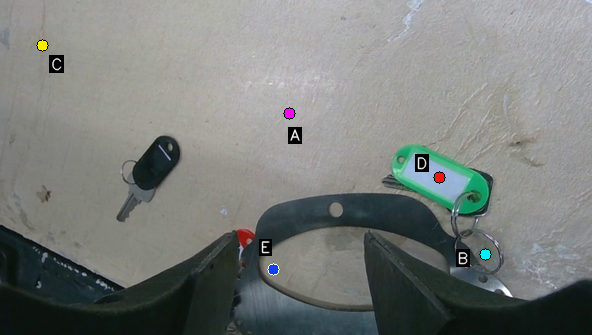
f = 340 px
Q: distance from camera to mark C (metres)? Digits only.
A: 0.276
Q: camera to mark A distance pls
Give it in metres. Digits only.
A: 0.197
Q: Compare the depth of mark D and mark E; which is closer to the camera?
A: mark D
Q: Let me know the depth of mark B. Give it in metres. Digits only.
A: 0.164
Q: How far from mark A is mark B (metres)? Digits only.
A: 0.129
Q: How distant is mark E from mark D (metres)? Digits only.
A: 0.118
